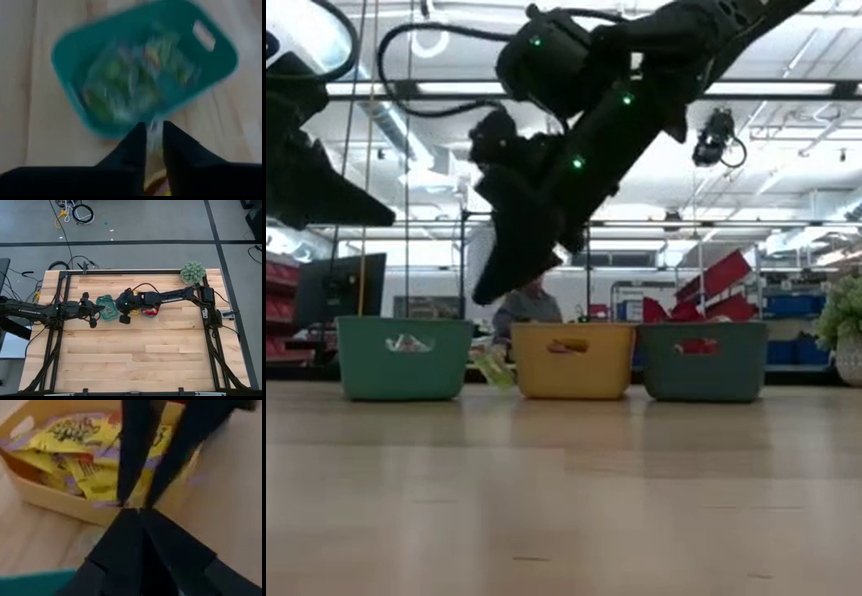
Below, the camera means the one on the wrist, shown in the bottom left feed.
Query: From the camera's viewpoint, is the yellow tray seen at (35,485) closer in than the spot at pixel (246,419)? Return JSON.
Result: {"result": true}
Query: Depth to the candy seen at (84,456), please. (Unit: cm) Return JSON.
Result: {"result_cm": 26.5}
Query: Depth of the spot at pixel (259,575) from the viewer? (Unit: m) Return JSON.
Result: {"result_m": 0.264}
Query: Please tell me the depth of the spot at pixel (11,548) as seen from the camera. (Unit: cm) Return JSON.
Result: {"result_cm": 28.5}
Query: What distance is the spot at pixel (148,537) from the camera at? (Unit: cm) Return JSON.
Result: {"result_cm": 8.7}
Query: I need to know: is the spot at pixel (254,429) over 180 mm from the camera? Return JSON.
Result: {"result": true}
